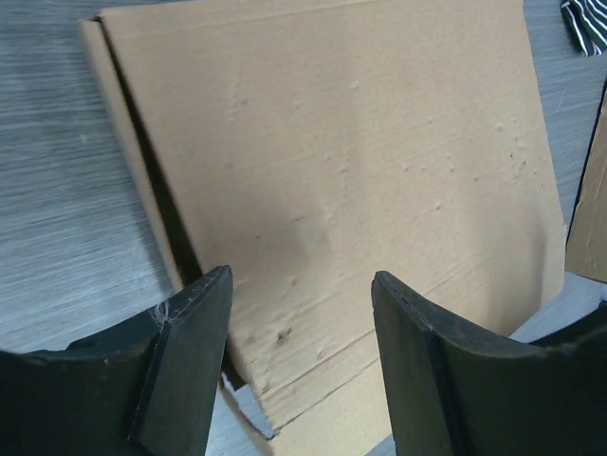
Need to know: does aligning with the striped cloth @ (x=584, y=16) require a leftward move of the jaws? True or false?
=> False.
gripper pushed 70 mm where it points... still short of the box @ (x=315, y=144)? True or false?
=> False.
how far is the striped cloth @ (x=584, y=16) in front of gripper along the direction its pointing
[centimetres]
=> 32.5 cm forward.
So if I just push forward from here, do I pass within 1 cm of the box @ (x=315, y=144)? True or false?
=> False.
